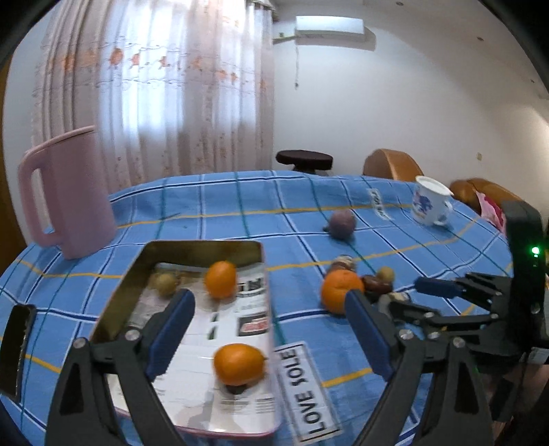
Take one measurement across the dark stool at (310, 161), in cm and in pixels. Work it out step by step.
True span ≈ 58.1 cm
Opposite edges: (275, 157), (332, 165)
Span in the image = sqrt((332 - 275)^2 + (165 - 157)^2) = 58 px
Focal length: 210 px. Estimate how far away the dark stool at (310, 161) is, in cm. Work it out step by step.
Distance = focal length * true span / span in the image = 210 * 58.1 / 58 = 210.4 cm
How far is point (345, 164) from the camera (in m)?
2.361
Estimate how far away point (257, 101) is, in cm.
187.4
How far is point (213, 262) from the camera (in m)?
0.254
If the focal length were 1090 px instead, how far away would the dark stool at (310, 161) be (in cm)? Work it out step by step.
Distance = focal length * true span / span in the image = 1090 * 58.1 / 58 = 1091.9 cm
